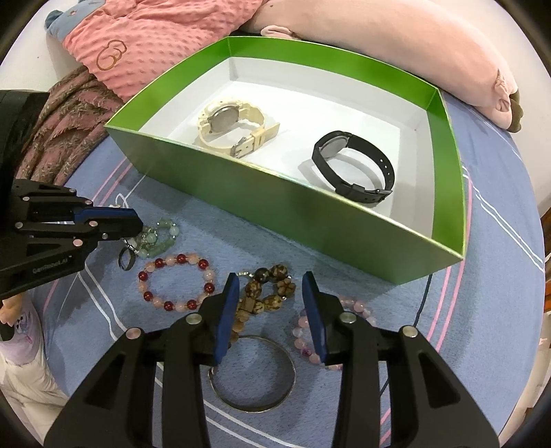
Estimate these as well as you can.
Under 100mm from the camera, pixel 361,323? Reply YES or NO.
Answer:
YES
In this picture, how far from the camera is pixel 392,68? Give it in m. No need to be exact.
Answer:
0.16m
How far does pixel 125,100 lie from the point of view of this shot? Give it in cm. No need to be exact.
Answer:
23cm
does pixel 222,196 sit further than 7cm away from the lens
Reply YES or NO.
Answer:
YES
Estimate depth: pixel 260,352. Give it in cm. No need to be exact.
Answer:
13cm
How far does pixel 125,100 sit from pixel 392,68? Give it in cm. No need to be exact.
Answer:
37cm
